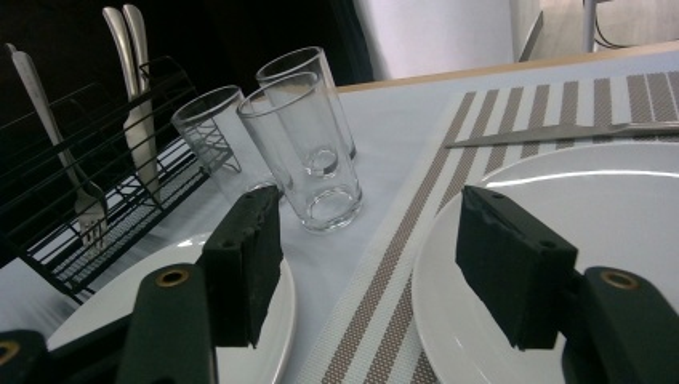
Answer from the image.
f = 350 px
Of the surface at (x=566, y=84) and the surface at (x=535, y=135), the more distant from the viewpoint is the surface at (x=566, y=84).
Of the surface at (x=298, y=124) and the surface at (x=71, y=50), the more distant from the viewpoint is the surface at (x=71, y=50).
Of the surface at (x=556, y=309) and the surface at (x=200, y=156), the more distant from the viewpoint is the surface at (x=200, y=156).
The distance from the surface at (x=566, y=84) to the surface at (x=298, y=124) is 26.4 centimetres.
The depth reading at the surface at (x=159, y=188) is 37.6 centimetres.
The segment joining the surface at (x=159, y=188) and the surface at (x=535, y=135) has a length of 36.8 centimetres.
